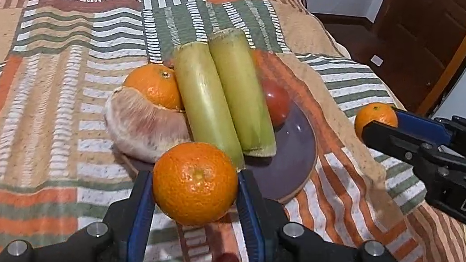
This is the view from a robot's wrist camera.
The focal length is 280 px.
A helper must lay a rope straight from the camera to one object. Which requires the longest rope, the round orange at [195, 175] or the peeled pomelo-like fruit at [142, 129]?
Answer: The peeled pomelo-like fruit
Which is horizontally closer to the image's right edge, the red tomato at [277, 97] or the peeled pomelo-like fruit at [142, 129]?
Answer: The red tomato
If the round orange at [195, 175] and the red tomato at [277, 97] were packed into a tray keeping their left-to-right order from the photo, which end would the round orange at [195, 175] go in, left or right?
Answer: Left
